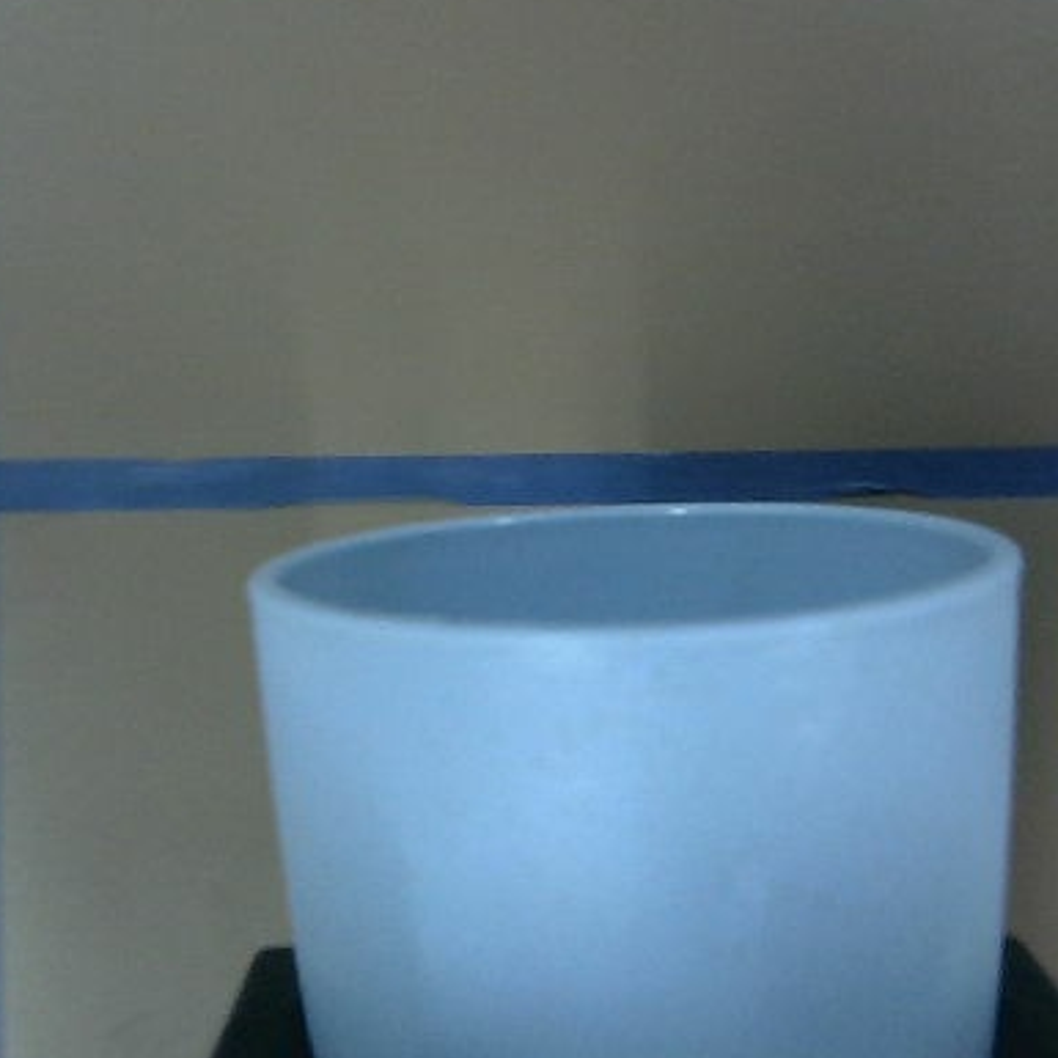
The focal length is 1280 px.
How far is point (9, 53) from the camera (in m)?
0.244
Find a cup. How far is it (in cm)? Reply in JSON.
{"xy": [636, 834], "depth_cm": 11.2}
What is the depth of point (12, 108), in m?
0.244
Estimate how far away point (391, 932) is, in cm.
12.2
